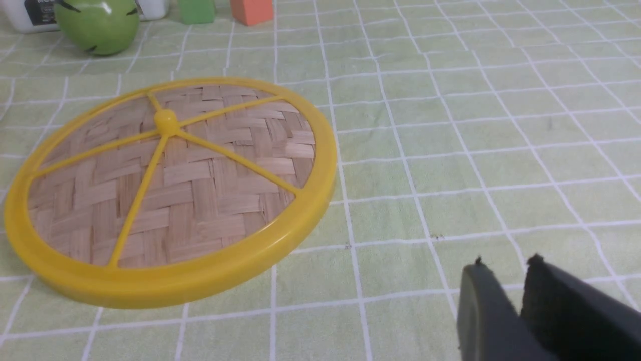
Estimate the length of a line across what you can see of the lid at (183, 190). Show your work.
True span ≈ 21.1 cm
Edges: (8, 236), (335, 151)
Apparent span = √((335 - 8)² + (236 - 151)²) = 338 px
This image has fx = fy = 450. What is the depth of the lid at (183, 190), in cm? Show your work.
Depth = focal length × true span / apparent span = 450 × 21.1 / 338 = 28.1 cm
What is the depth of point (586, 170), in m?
0.320
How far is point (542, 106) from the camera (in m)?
0.376
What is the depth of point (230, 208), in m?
0.271
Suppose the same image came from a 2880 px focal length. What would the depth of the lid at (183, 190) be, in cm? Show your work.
Depth = focal length × true span / apparent span = 2880 × 21.1 / 338 = 179.8 cm
